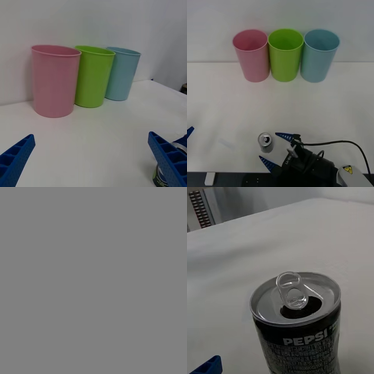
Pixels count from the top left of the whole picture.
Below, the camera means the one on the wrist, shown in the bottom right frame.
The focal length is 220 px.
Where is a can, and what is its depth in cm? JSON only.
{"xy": [301, 352], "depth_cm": 11.2}
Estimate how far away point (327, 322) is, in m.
0.11
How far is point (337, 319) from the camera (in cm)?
11.7
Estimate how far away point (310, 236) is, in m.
0.51
